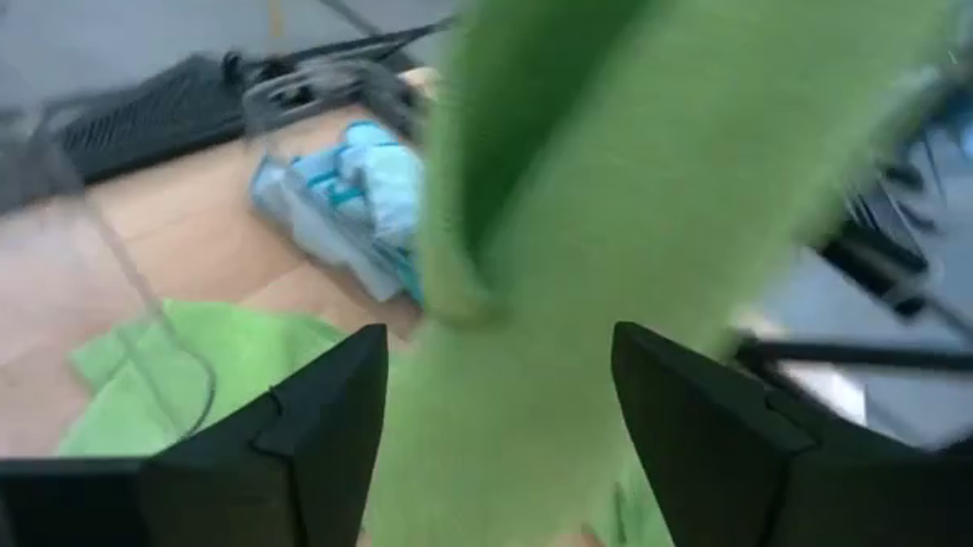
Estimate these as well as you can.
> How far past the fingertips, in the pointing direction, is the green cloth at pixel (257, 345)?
About 22 centimeters.
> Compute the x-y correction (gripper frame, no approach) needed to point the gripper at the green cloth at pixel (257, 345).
Go 14 centimeters to the left and 12 centimeters down.
